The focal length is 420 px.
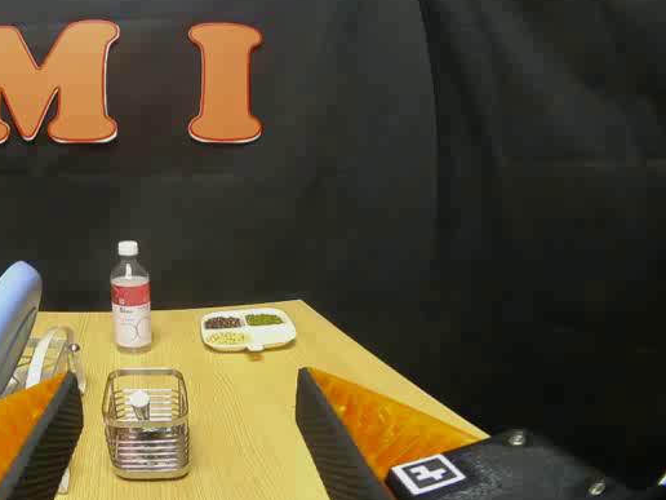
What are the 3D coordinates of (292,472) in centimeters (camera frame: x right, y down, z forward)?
(-1.6, 22.8, 33.3)

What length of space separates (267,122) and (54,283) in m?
0.59

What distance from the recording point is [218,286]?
86.1cm

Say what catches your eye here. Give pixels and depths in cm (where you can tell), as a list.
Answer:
- divided white dish (248, 326): 65.5 cm
- clear bottle (129, 297)
- small wire basket (146, 423)

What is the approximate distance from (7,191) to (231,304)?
550 millimetres

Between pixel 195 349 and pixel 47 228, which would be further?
pixel 47 228

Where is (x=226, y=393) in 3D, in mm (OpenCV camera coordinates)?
(-115, 200, 474)

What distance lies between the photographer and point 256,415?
16.91 inches

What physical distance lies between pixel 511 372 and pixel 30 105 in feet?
4.03

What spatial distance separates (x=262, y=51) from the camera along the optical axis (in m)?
0.80

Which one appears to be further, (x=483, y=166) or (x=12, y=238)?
(x=483, y=166)

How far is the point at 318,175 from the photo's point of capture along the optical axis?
0.90 meters

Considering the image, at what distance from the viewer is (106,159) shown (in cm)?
72.0

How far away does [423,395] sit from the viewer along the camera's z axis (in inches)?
19.11

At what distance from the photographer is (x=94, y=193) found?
0.72 metres

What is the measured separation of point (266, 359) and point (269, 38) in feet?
2.40

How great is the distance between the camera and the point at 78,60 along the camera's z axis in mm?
651

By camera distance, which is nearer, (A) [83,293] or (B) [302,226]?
(A) [83,293]
